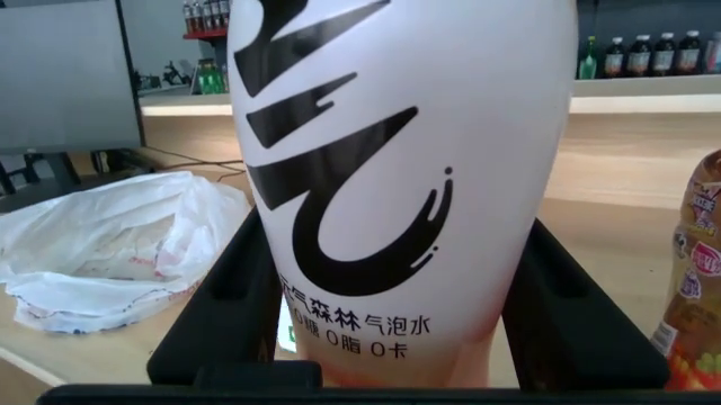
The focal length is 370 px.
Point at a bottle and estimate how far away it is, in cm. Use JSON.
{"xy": [393, 169], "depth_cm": 6.3}
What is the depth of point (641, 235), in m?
0.464
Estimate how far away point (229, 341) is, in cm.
6.9
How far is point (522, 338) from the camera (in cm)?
8.8
